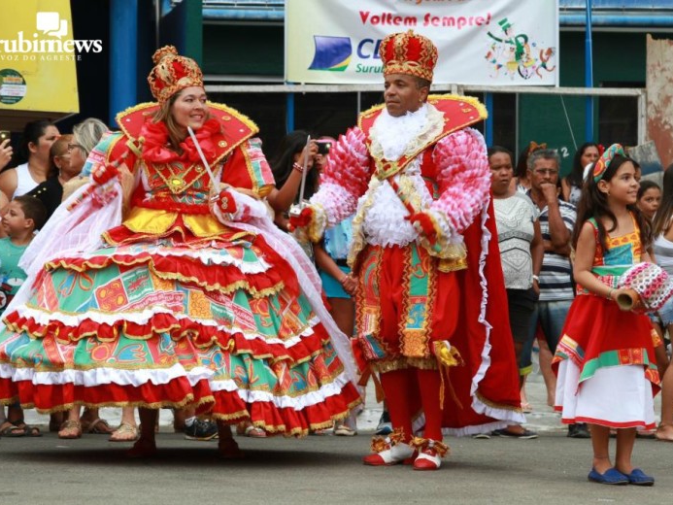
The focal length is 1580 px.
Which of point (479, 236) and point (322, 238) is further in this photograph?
point (322, 238)

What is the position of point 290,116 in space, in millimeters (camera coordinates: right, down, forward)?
(-389, -1163, 13436)

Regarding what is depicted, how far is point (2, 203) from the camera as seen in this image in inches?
410

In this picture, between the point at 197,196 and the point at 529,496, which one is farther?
the point at 197,196

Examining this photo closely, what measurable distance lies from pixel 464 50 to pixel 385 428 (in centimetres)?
441

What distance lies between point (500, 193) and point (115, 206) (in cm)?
316

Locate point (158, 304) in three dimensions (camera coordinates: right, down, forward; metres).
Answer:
(-0.90, 0.26, 7.96)

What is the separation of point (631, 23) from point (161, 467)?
12.7 metres

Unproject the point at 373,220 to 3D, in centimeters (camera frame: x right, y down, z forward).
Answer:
(19, -16, 818)

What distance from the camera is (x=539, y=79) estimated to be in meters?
13.4

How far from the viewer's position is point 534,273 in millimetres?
10765

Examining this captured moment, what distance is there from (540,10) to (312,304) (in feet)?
18.8

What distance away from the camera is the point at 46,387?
7825 mm

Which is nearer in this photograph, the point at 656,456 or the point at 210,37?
the point at 656,456

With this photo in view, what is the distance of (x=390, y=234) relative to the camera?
26.7ft

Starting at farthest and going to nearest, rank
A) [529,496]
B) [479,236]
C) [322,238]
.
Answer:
[322,238] → [479,236] → [529,496]

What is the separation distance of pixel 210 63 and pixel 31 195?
8626mm

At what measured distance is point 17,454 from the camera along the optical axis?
336 inches

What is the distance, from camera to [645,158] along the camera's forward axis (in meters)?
12.8

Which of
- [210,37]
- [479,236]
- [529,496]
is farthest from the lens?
[210,37]

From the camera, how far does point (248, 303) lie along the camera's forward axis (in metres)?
8.19

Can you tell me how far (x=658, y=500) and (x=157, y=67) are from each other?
356cm

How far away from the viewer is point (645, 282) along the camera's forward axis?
734 centimetres
